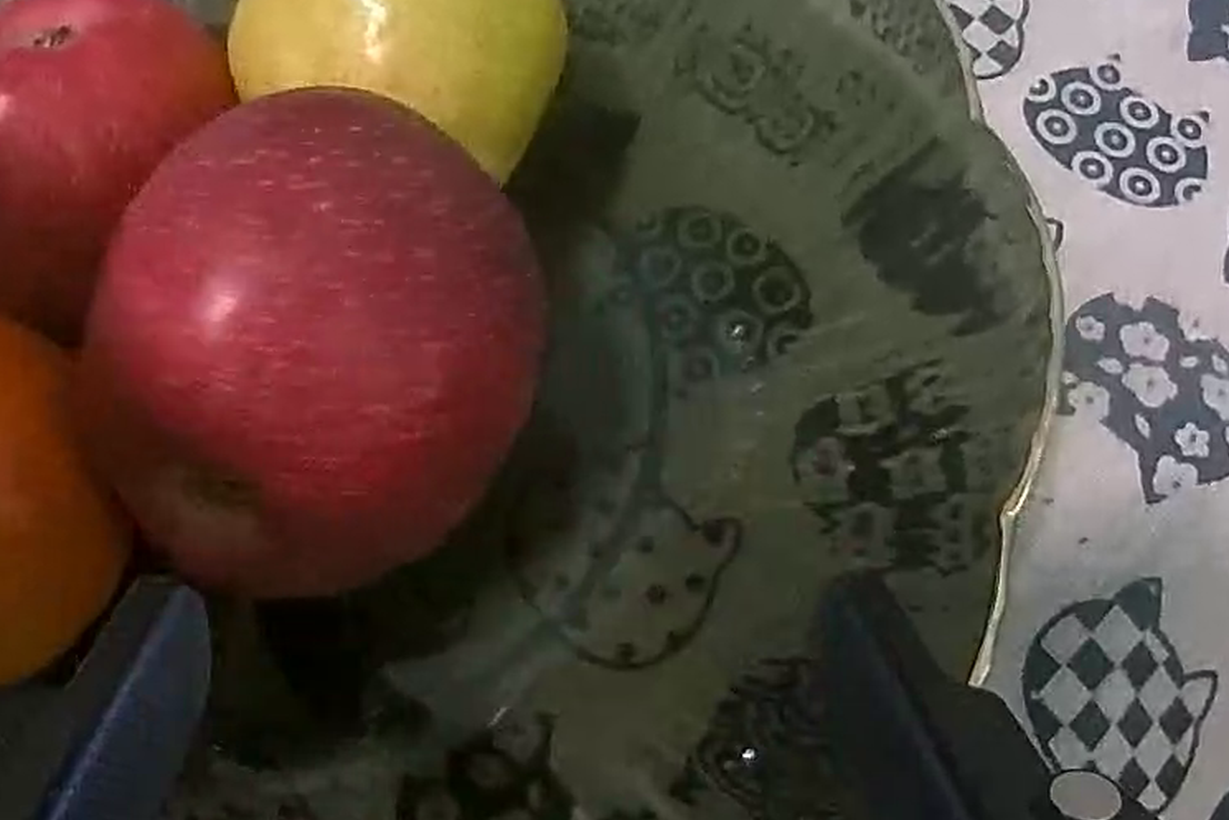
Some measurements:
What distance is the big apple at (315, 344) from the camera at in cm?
approx. 12.4 centimeters
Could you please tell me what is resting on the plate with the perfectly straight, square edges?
The plate actually has a wavy, curved edge rather than straight, square ones, and fruit is resting on it.
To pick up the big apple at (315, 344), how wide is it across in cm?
approx. 7.1 centimeters
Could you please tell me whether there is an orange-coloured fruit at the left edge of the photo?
Yes, there is.
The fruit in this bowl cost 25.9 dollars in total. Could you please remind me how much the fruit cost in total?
The fruit cost 25.9 dollars in total.
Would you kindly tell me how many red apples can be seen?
Two red apples.
